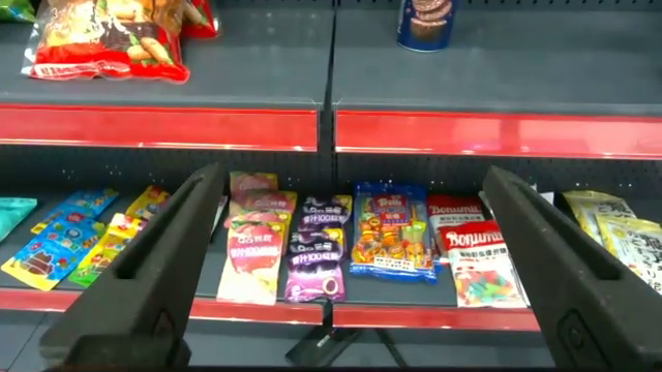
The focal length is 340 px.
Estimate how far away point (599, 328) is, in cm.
7.1
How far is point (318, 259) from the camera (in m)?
0.637
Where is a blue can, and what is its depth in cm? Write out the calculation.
Position in the image: (430, 27)
Edge pixels: (398, 25), (452, 25)
Size in the image = 452 - 398 = 54 px
True size: about 6.2 cm
Distance from the camera = focal length * true size / size in the image = 340 * 6.2 / 54 = 39.0 cm
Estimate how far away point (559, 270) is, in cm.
8.4
